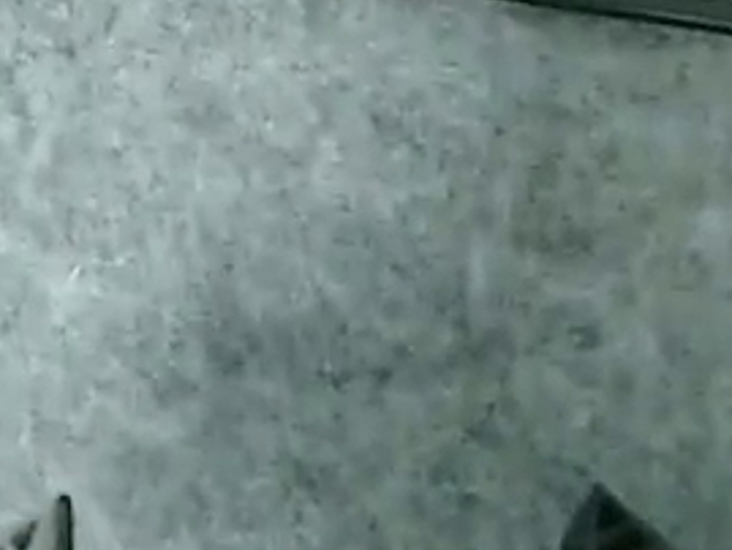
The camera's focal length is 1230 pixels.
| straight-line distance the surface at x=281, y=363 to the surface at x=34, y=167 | 43mm |
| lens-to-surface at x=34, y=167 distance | 163mm |
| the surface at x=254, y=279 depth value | 165mm |
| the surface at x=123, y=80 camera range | 166mm |
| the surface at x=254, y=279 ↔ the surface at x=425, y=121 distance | 32mm |
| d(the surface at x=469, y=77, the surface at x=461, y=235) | 22mm |
